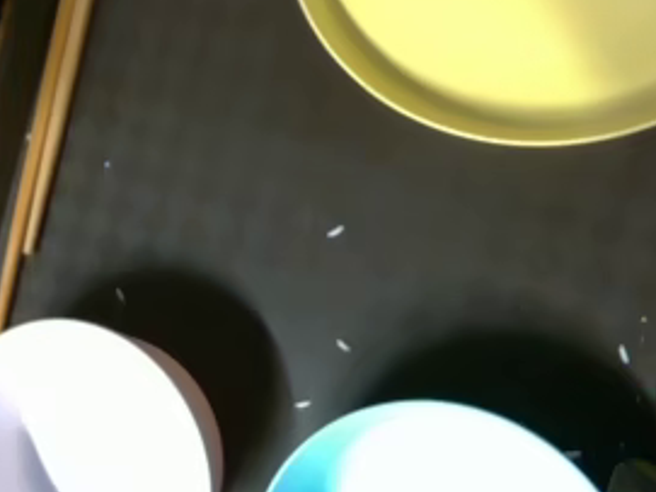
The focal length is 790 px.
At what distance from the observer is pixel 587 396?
11.54 inches

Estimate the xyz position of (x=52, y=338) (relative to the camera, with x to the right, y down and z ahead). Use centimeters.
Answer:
(-10.9, 3.6, 29.9)

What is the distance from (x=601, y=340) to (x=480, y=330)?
40 mm

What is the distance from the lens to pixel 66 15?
33.2cm

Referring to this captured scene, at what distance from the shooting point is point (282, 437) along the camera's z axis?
31.6cm

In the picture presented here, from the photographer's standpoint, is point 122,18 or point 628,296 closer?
point 628,296

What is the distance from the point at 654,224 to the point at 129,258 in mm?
200

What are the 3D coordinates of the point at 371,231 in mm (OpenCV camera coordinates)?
(16, -6, 310)

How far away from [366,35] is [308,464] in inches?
6.35

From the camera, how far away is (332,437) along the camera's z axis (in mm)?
271

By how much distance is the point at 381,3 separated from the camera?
307mm

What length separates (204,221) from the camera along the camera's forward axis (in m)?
0.323

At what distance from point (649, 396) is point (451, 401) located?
2.59 inches

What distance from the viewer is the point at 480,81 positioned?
0.299 m

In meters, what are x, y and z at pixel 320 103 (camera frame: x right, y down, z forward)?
(-0.004, -0.057, 0.314)

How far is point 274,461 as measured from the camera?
31.6 cm

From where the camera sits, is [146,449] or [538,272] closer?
[538,272]

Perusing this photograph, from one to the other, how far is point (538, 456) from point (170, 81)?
201 mm

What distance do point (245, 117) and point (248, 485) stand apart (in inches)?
5.90

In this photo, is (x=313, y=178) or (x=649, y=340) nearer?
(x=649, y=340)

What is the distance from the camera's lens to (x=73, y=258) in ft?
1.101
